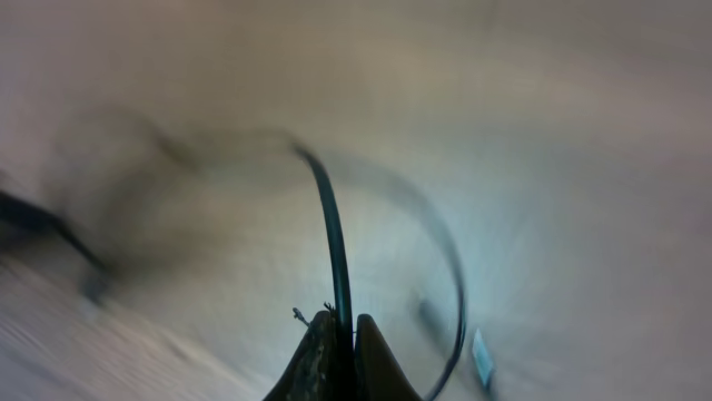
Prompt: Determine whether the surface at 536,246 is positioned farther from the camera than the surface at 98,264. True or false?
Response: false

Prompt: How much distance separates the camera from the surface at 125,32, in meters? Digits only.
Response: 0.433

Prompt: Taking 0.17 meters as the threshold, is the surface at 65,357 beyond it from the camera? True or false?
Response: true

Prompt: What's the depth to the surface at 429,47, in meters? Digits only.
Response: 0.371

Prompt: The surface at 330,375 is it farther from camera than the surface at 105,62? True or false?
Response: false

Prompt: What's the 3D distance the surface at 429,47 to the surface at 125,32, in meters? Digits only.
Response: 0.363

